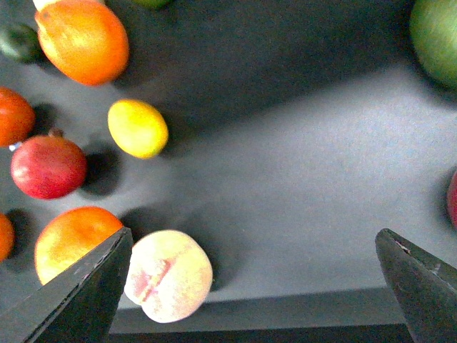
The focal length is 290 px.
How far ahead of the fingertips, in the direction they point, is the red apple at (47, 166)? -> 21.1 cm
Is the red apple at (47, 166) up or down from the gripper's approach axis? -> down
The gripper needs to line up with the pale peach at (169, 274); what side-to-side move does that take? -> left by 5.9 cm
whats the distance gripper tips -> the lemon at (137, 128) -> 23.3 cm
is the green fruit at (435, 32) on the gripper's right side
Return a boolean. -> true
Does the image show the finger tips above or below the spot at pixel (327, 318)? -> above
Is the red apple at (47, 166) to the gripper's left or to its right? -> left
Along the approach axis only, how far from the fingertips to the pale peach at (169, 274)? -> 9.2 cm
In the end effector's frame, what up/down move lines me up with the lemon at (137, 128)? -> down by 3.7 cm
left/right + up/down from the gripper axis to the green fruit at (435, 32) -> right by 13.4 cm; up by 5.7 cm
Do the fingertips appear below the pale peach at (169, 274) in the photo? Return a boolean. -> false
